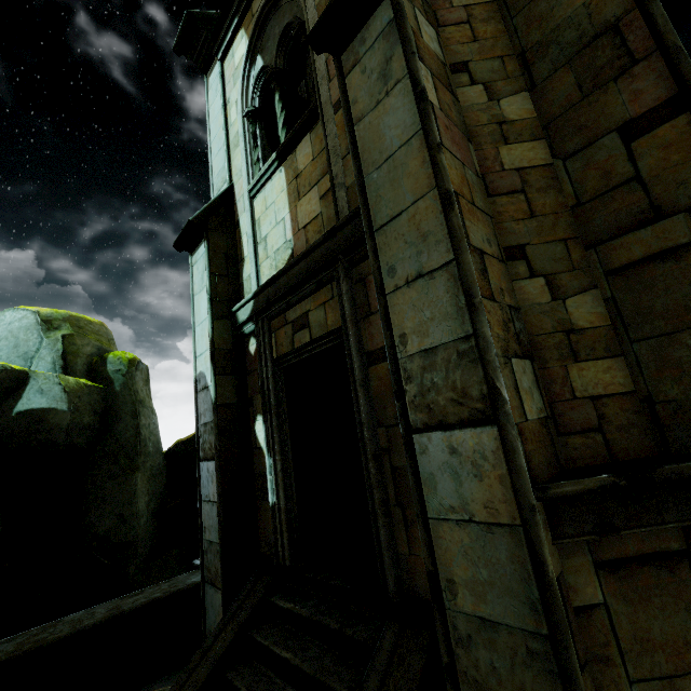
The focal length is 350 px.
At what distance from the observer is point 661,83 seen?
255 cm

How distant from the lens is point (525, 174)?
9.98 feet

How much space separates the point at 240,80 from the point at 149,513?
29.5 ft

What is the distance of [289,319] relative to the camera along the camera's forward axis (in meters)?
4.71

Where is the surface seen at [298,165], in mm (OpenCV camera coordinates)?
(-653, -2498, 4801)

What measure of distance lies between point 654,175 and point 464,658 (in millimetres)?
3542

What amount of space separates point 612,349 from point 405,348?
159 cm

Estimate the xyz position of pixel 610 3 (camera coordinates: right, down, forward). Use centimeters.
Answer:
(216, -279, 282)

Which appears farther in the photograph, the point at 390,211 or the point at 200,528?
the point at 200,528

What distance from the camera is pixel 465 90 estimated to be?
330cm

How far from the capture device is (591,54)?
2896 millimetres

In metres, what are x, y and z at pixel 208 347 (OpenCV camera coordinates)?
(-2.14, 0.03, 5.41)

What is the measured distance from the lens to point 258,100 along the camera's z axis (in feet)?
20.3

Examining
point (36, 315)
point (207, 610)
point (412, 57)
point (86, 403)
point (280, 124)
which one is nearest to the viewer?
point (412, 57)

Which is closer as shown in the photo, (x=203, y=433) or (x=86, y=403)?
(x=203, y=433)

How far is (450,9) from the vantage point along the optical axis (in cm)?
357

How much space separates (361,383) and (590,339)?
1.94 metres

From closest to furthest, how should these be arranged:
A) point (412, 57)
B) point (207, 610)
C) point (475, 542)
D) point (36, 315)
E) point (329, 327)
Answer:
point (475, 542), point (412, 57), point (329, 327), point (207, 610), point (36, 315)

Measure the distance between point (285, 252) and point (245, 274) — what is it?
121 cm

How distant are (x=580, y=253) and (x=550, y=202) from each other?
516 mm

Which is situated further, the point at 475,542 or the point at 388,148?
the point at 388,148

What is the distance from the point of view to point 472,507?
213cm

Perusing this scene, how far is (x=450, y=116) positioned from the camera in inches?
117
